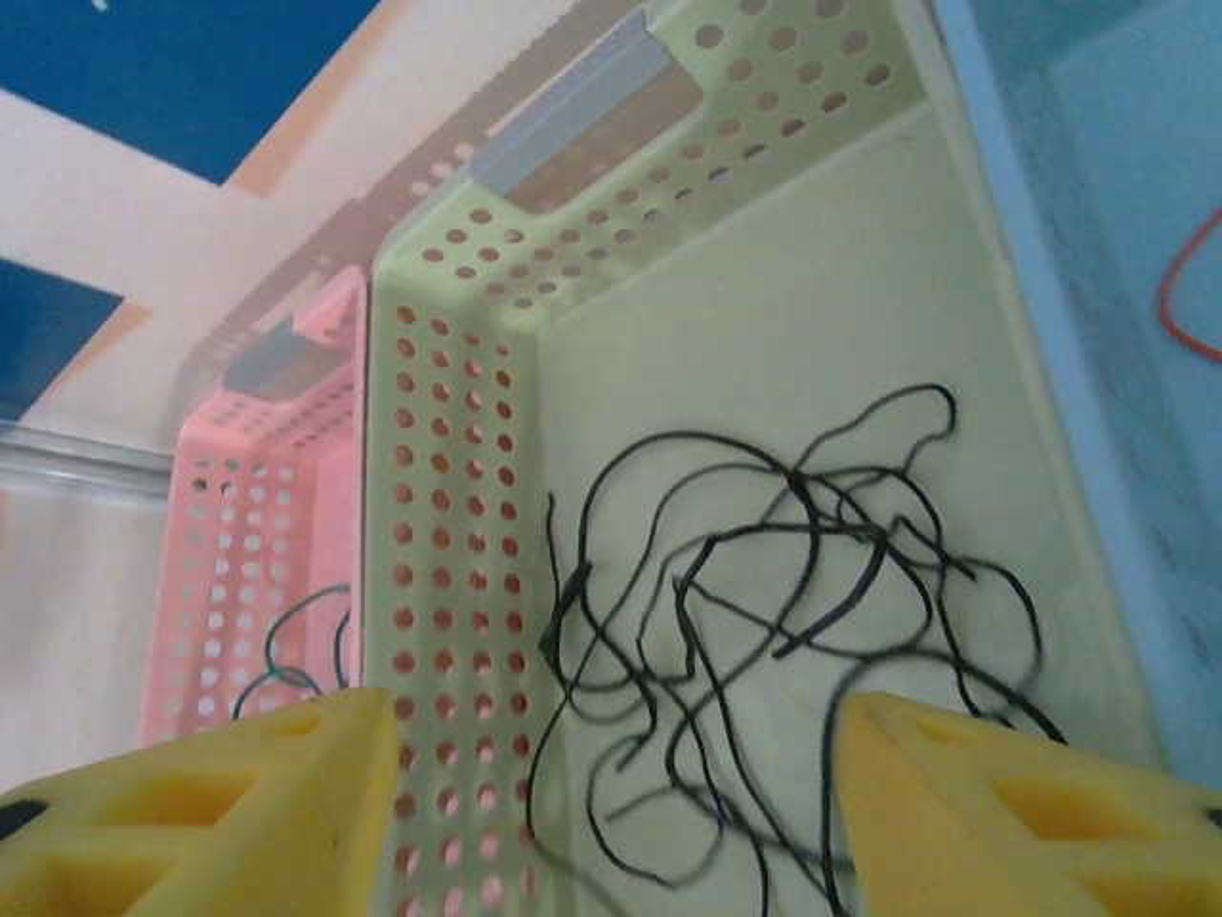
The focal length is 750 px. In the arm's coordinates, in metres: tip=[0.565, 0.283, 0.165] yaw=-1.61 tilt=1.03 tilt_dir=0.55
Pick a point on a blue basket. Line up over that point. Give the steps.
Blue basket: at (1093, 96)
Where the gripper would land: (976, 720)
Offset right in the picture ≈ 0.054 m
Offset up in the picture ≈ 0.157 m
Picture right, in the arm's axes = (cos(yaw), sin(yaw)) = (cos(-1.61), sin(-1.61)) = (-0.039, -0.999)
Picture up, in the arm's axes = (-sin(yaw), cos(yaw)) = (0.999, -0.039)
Move = offset right · picture right + offset up · picture up = 0.054 · (-0.039, -0.999) + 0.157 · (0.999, -0.039) = (0.155, -0.060) m
New position = tip + move = (0.565, 0.283) + (0.155, -0.060) = (0.720, 0.223) m
Distance to move = √(0.155² + (-0.060)²) = 0.166 m
Lined up to begin with (within 0.02 m)? 0.166 ≥ 0.02, so no
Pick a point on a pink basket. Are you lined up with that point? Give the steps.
Pink basket: at (264, 486)
Where the gripper would land: (976, 720)
Offset right in the picture ≈ -0.369 m
Offset up in the picture ≈ 0.124 m
Picture right, in the arm's axes = (cos(yaw), sin(yaw)) = (cos(-1.61), sin(-1.61)) = (-0.039, -0.999)
Picture up, in the arm's axes = (-sin(yaw), cos(yaw)) = (0.999, -0.039)
Move = offset right · picture right + offset up · picture up = -0.369 · (-0.039, -0.999) + 0.124 · (0.999, -0.039) = (0.138, 0.364) m
New position = tip + move = (0.565, 0.283) + (0.138, 0.364) = (0.703, 0.647) m
Distance to move = √(0.138² + 0.364²) = 0.389 m
Lined up (within 0.02 m)? 0.389 ≥ 0.02, so no
